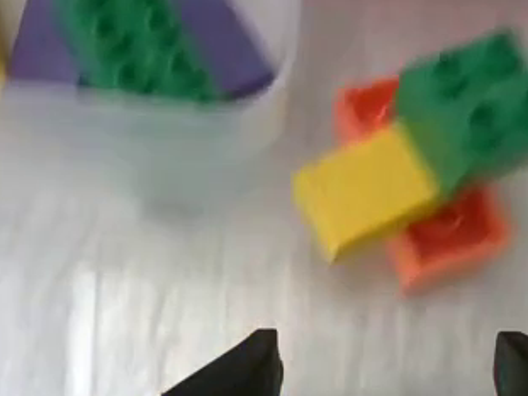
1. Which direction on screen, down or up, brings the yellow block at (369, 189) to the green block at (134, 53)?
up
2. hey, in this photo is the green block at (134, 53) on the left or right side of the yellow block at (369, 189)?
left
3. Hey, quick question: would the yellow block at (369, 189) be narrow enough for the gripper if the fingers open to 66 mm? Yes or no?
yes
